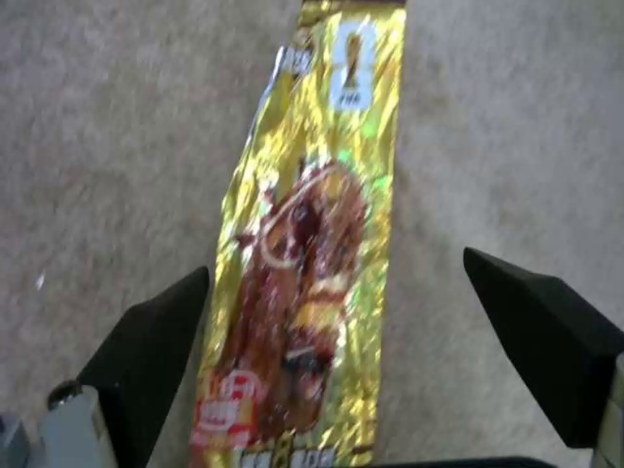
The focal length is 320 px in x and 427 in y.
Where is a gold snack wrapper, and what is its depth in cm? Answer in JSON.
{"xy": [289, 377], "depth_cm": 12.7}
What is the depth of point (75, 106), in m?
0.133
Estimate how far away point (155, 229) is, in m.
0.134
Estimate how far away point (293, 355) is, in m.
0.129
